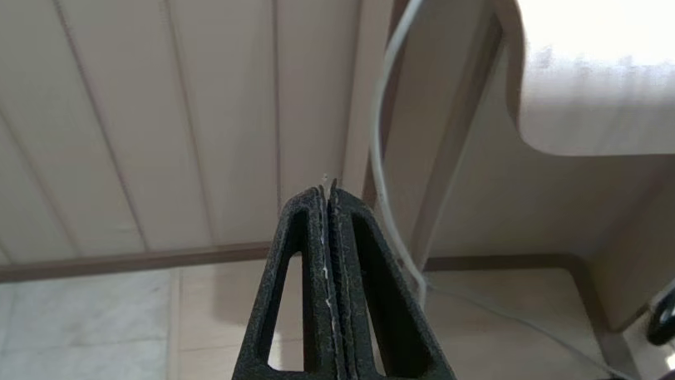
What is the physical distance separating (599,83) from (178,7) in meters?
0.476

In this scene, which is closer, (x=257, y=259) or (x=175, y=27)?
(x=175, y=27)

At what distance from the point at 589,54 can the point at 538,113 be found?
0.033 metres

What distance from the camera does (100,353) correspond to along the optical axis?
2.757 feet

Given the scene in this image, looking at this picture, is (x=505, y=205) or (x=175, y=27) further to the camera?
(x=505, y=205)

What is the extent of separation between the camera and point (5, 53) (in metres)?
0.605

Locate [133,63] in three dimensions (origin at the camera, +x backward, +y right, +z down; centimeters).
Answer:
(-64.6, -24.9, -15.4)

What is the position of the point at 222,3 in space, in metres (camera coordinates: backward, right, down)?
(-0.611, -0.131, -0.209)

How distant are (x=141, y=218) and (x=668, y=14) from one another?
2.493ft

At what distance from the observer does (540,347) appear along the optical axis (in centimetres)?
93.9

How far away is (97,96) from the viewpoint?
0.670 metres

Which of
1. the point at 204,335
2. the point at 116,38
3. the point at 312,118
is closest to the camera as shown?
the point at 116,38

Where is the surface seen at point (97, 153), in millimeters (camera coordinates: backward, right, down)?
(-739, -340, -52)

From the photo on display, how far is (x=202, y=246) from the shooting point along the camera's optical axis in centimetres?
94.0

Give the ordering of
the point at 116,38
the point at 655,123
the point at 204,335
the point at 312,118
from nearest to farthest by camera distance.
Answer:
the point at 655,123
the point at 116,38
the point at 312,118
the point at 204,335

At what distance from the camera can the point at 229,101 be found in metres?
0.713

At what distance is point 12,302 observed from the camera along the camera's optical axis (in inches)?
34.72

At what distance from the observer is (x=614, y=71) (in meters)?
0.271

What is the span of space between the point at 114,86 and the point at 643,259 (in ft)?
2.804

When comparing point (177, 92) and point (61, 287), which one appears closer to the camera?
point (177, 92)

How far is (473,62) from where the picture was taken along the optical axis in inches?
13.53

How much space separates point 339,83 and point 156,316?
507 millimetres

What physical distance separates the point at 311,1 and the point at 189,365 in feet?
1.936
